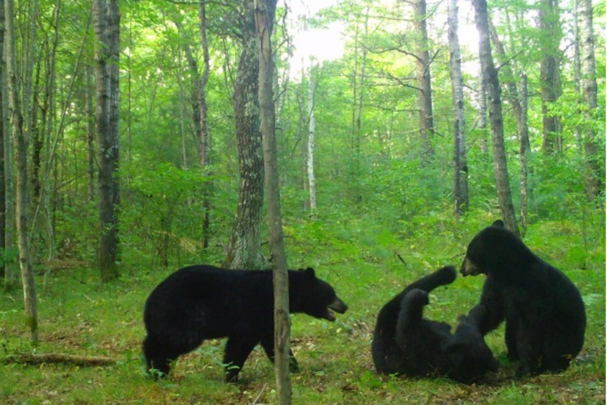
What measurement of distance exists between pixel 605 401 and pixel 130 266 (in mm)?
11827

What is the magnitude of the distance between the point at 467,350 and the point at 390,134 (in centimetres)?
3383

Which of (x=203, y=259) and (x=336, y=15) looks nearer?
(x=203, y=259)

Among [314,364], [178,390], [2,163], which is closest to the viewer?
[178,390]

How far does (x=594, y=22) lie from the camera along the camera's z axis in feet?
114

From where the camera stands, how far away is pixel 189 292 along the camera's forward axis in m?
6.45

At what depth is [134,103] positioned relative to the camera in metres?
26.7

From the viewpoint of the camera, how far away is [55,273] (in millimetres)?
14406

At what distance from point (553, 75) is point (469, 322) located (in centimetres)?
2185

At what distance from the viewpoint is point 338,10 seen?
26.1 meters

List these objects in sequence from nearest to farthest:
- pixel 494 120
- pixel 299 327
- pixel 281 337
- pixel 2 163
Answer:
pixel 281 337
pixel 299 327
pixel 494 120
pixel 2 163

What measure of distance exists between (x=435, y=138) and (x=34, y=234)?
16892mm

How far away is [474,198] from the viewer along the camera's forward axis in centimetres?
1969

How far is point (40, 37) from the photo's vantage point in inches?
557

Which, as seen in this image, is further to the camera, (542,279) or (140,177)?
(140,177)

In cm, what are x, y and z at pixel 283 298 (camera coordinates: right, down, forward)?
(-16, 74, 426)

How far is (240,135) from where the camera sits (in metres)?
11.4

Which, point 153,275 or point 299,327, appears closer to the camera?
point 299,327

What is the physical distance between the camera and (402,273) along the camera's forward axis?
1169cm

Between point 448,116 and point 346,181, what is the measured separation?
519 inches

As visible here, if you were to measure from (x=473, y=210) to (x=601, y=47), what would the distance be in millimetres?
23555

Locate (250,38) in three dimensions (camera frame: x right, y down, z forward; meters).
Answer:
(-1.04, -3.22, 10.86)

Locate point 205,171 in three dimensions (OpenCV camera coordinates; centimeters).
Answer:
(-269, -85, 1526)
